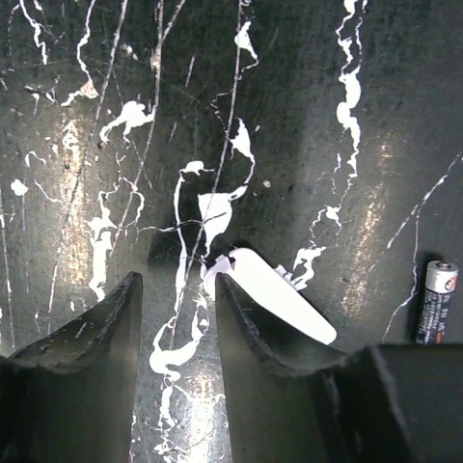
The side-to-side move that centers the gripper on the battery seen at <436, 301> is 0.101 m to the right.
